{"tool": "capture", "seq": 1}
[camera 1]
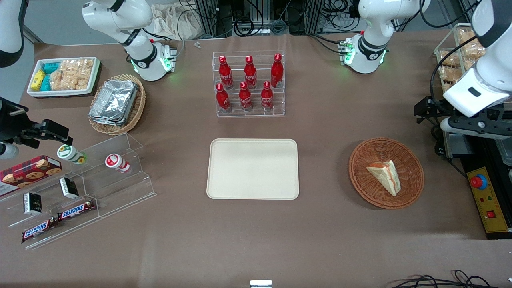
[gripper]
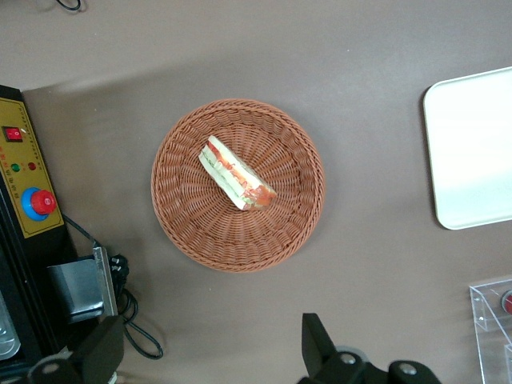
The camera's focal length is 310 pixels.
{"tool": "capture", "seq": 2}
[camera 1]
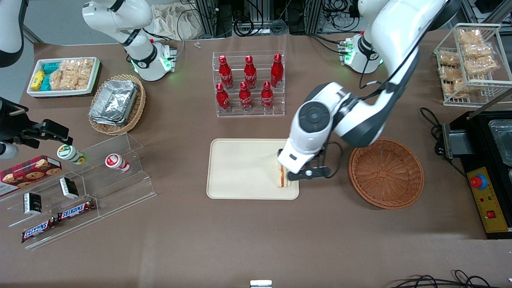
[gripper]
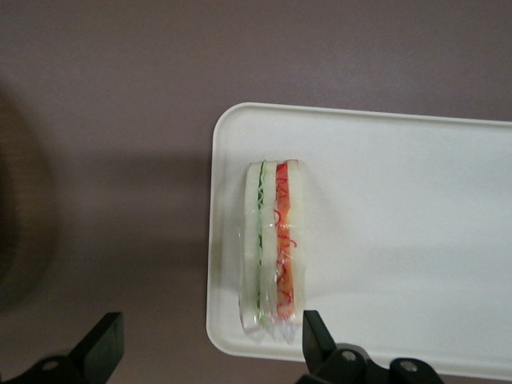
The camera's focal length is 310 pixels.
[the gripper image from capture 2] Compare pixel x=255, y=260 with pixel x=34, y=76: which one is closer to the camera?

pixel x=255, y=260

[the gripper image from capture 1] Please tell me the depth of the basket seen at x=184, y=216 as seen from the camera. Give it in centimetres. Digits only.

57.2

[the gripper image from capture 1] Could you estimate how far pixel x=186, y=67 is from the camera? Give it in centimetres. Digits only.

55.0

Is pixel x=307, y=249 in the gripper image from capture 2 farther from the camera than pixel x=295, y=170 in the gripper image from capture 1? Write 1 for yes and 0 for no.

0

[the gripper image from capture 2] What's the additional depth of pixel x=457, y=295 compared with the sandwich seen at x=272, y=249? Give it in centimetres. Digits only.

7.8

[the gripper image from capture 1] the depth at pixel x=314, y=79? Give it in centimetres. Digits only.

54.4

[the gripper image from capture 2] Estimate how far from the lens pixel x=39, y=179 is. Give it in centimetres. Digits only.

32.0

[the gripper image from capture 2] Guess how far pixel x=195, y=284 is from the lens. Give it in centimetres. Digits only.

33.8

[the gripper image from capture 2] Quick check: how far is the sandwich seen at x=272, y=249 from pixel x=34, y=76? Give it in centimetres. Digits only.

28.2

